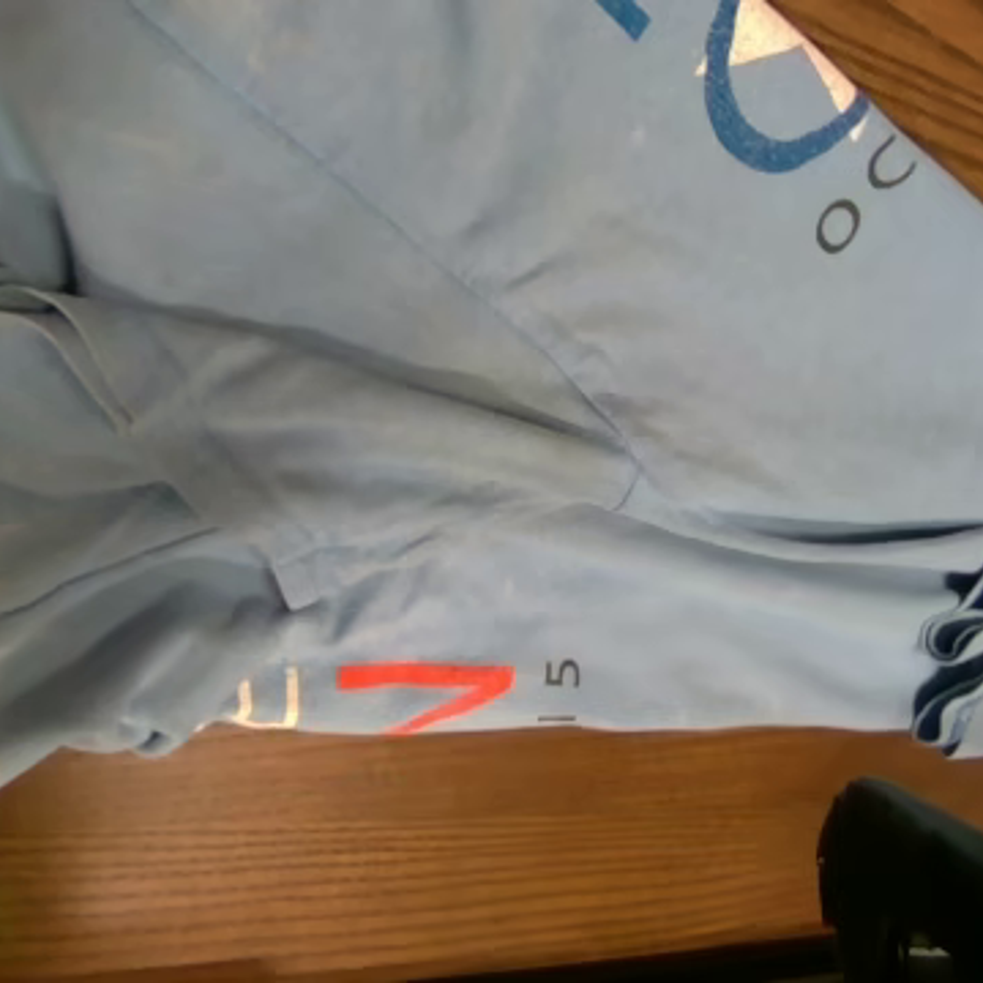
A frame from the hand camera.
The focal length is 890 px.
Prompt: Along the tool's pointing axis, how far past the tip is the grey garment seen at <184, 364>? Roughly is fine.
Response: approx. 11 cm

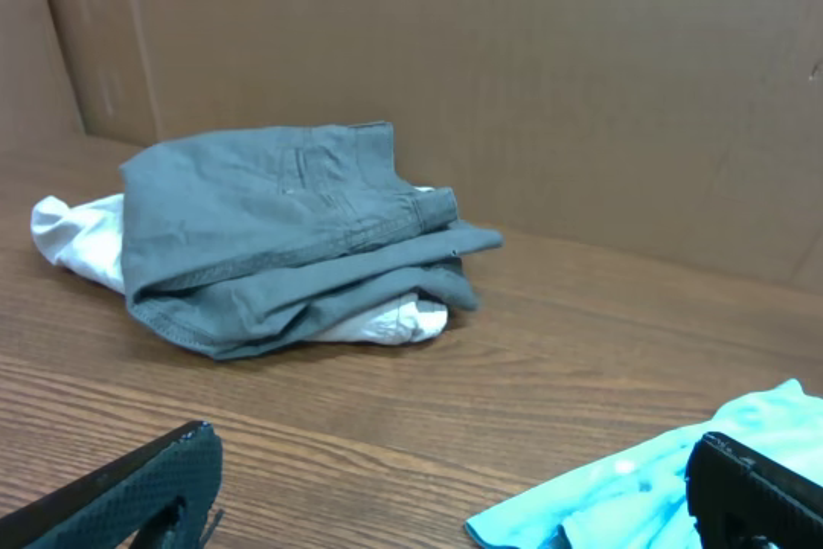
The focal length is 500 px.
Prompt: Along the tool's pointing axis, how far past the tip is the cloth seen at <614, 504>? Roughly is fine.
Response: approx. 12 cm

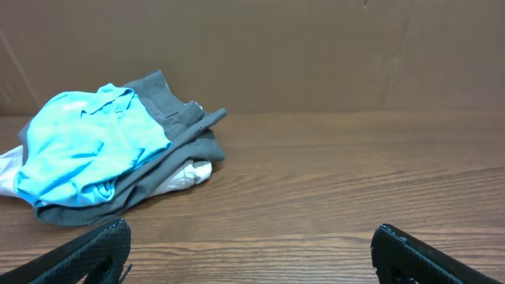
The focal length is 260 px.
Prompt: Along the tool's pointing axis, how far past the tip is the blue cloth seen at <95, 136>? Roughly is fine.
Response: approx. 23 cm

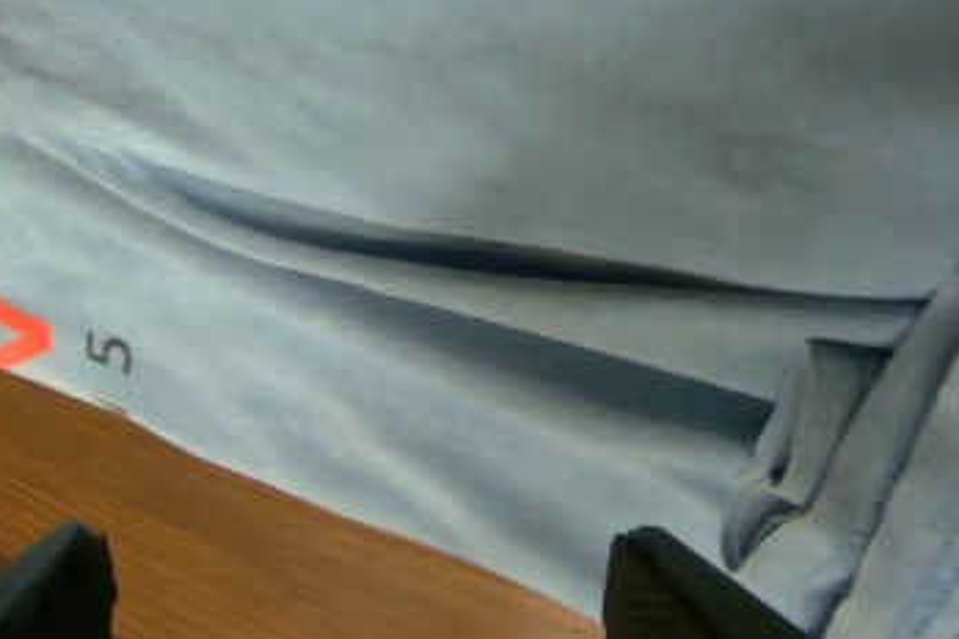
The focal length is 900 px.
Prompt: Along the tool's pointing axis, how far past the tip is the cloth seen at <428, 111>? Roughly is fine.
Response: approx. 9 cm

